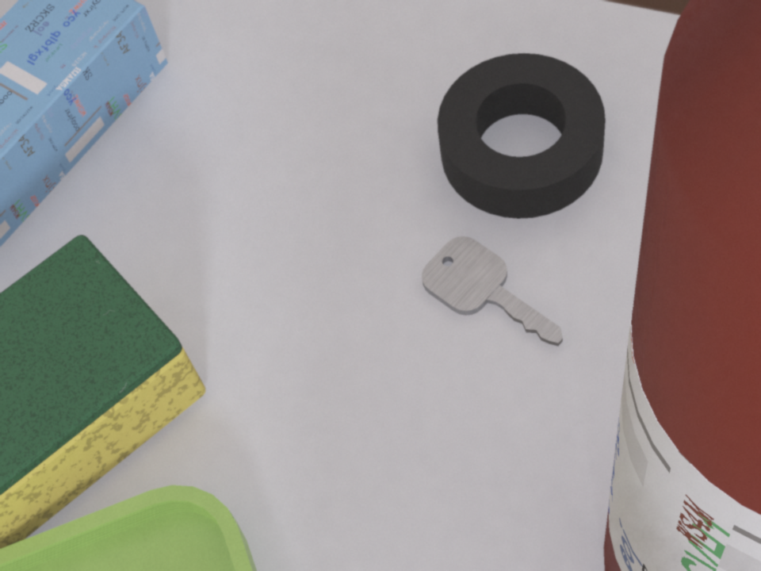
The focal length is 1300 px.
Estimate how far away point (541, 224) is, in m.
0.463
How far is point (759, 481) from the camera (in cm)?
23.5
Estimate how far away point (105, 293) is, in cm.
42.3
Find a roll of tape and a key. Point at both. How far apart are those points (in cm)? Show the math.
Roll of tape: at (520, 95), depth ≈ 47.6 cm
Key: at (480, 286), depth ≈ 44.9 cm
Offset in the image plane ≈ 7.2 cm
Depth offset = 47.6 − 44.9 = 2.7 cm
Straight-line distance = √(offset in the image plane² + depth offset²) = √(7.2² + 2.7²) = 7.7 cm
